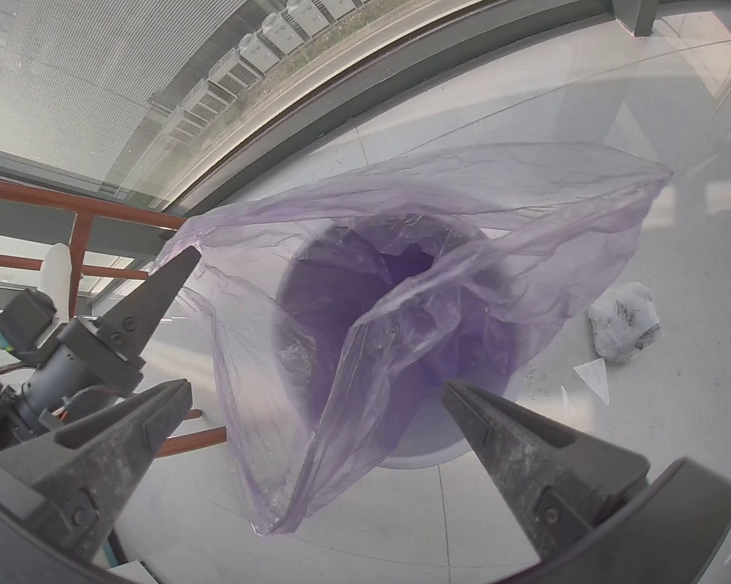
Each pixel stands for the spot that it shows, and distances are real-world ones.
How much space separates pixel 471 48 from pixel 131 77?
0.653 m

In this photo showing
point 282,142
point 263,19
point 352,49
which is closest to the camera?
point 263,19

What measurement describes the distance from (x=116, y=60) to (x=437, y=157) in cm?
61.5

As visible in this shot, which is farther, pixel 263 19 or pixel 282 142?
pixel 282 142

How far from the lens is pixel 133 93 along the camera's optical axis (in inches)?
12.19

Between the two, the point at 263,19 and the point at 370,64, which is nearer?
the point at 263,19

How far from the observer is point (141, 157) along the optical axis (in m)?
0.472

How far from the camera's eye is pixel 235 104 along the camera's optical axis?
1.462 ft

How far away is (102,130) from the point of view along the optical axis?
0.343 m

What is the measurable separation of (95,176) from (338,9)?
0.738 metres

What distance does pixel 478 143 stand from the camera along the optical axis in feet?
1.318

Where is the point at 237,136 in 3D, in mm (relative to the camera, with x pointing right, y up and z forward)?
(-309, 384, 540)

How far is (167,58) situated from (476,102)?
0.571 meters

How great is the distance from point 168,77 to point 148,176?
336 mm

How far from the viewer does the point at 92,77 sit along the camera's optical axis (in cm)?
22.7

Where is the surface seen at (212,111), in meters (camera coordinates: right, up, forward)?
(-0.327, 0.394, 0.441)

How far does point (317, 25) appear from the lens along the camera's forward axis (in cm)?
33.0

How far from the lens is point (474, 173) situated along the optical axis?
0.405 meters

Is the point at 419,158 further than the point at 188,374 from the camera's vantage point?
No

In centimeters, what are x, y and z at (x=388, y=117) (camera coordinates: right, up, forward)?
(5.6, 34.0, 46.6)

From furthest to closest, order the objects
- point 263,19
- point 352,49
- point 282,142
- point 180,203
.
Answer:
point 180,203 → point 282,142 → point 352,49 → point 263,19

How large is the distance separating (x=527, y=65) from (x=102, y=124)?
88.3 cm

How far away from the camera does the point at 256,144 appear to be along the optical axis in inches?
21.64
